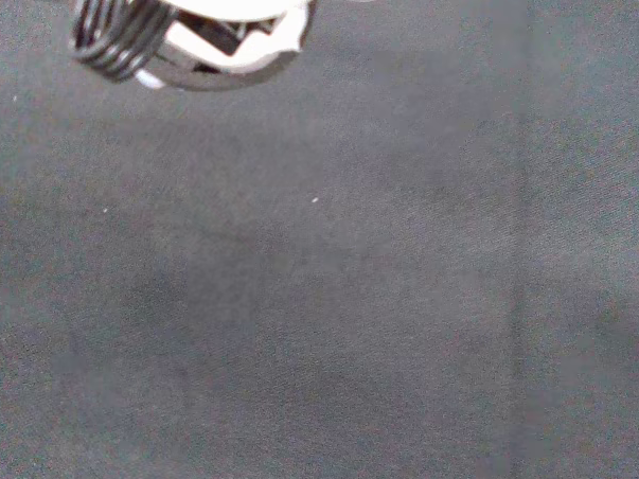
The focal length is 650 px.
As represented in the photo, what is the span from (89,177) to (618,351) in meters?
0.17

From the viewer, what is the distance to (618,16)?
0.868ft

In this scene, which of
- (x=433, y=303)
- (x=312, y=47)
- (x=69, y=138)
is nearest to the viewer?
(x=433, y=303)

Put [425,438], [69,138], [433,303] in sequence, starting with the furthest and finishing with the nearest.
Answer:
1. [69,138]
2. [433,303]
3. [425,438]

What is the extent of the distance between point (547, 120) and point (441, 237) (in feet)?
0.22

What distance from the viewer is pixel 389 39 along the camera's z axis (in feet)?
0.83

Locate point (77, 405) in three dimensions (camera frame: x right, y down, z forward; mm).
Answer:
(-64, 44, 174)

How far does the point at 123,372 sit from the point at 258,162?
8.1 cm

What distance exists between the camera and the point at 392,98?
0.776 ft

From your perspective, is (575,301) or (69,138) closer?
(575,301)

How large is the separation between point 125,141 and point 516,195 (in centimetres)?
13.3

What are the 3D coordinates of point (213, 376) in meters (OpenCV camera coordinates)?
(-0.029, 0.038, 0.179)

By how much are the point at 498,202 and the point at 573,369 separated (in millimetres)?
58

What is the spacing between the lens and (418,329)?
0.620ft

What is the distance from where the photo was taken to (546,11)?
26.4 cm

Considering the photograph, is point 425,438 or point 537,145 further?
point 537,145

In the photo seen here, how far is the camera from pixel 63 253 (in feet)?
0.65

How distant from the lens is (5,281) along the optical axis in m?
0.19

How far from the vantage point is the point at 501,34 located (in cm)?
25.6

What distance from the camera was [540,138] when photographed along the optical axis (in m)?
0.23

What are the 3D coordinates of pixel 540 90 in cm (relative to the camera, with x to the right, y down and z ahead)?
(8.2, -5.5, 24.1)

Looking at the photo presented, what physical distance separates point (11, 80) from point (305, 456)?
168mm

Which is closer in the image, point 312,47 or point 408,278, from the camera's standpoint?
point 408,278
